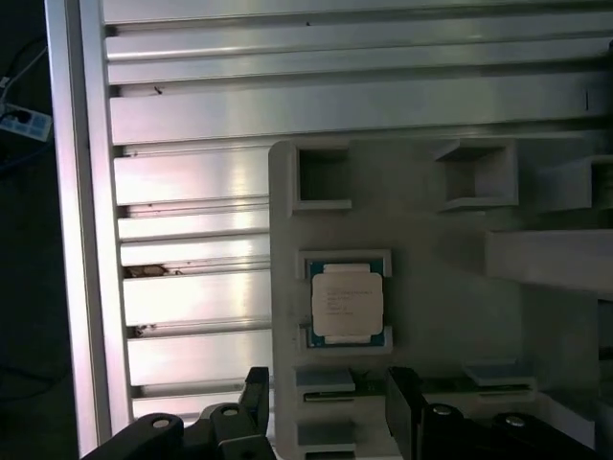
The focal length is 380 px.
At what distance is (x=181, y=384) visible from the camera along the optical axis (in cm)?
25.2

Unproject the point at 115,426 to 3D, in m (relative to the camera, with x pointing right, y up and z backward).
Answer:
(-0.125, -0.126, -0.247)

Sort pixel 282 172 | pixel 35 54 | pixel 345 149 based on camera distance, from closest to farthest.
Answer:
pixel 345 149 → pixel 282 172 → pixel 35 54

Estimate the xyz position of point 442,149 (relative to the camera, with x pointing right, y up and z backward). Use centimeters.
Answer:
(8.4, 5.3, -23.2)

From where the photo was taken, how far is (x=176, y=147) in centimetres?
25.1

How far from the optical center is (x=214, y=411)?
0.109 m

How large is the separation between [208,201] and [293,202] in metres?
0.072

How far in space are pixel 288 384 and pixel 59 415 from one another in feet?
3.791

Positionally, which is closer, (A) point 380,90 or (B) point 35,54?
(A) point 380,90

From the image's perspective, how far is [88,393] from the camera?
0.809 feet

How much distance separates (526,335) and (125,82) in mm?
314

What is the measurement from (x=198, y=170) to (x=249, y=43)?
91 mm

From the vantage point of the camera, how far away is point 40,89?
3.467ft

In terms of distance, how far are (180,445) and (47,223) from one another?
46.77 inches

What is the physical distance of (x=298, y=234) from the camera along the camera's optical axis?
244 millimetres

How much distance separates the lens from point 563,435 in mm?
103

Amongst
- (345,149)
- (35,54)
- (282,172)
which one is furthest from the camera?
(35,54)

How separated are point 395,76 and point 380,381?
201mm

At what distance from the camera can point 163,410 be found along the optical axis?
25.0cm

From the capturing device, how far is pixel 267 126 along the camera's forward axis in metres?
0.250

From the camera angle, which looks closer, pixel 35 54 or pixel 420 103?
pixel 420 103

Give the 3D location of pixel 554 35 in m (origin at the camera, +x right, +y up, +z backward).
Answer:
(0.170, 0.136, -0.256)
